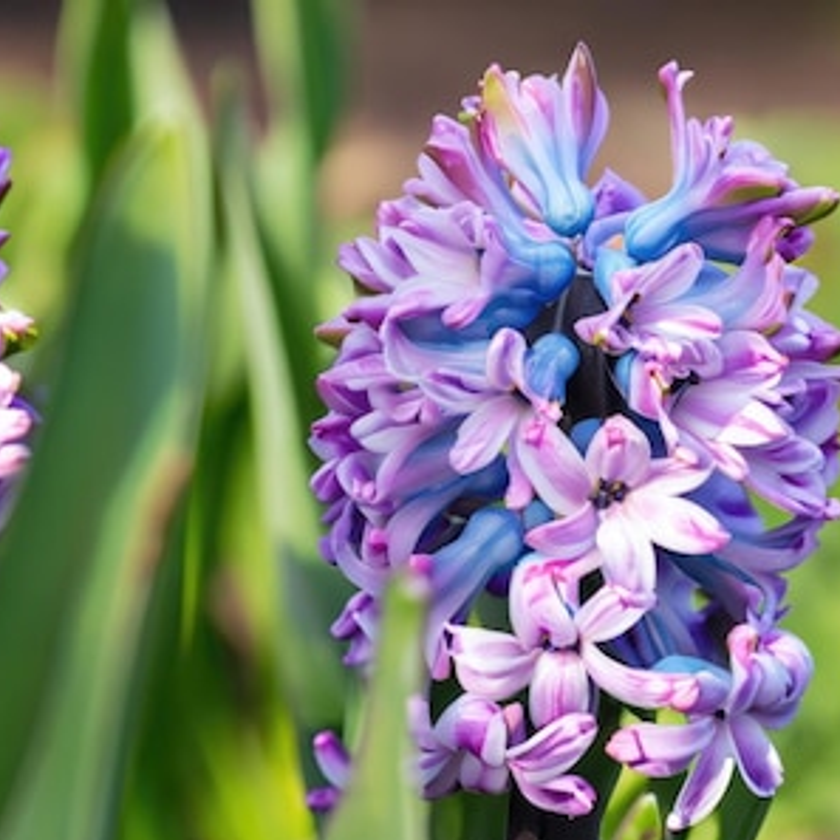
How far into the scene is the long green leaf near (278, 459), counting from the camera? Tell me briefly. Maybe 59.5 cm.
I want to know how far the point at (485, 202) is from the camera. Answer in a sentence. Its depth is about 48.9 cm.
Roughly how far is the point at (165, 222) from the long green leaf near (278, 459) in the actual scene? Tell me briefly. Looks like 7.3 cm.
